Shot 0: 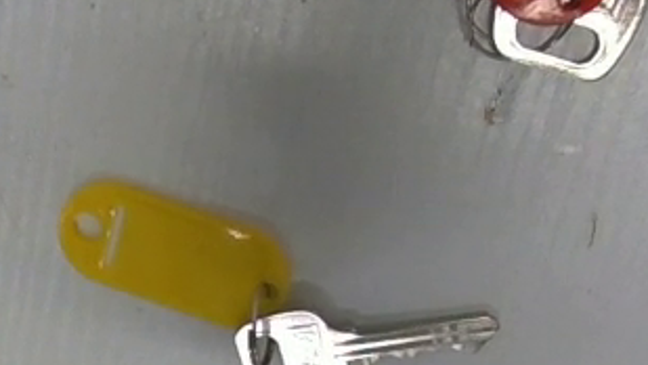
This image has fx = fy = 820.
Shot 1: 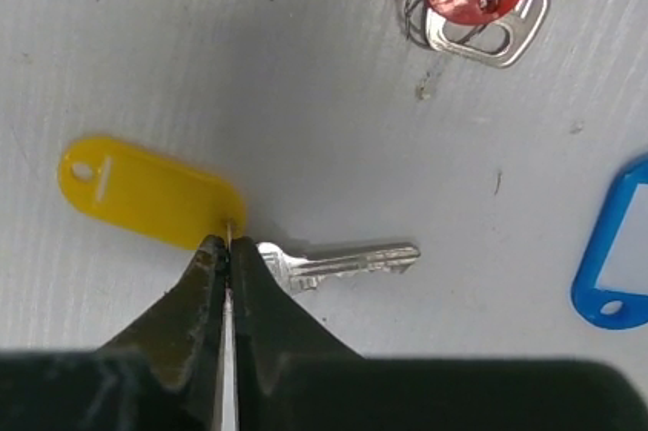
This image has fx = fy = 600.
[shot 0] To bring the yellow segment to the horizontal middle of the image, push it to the right.
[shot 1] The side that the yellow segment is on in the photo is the left.
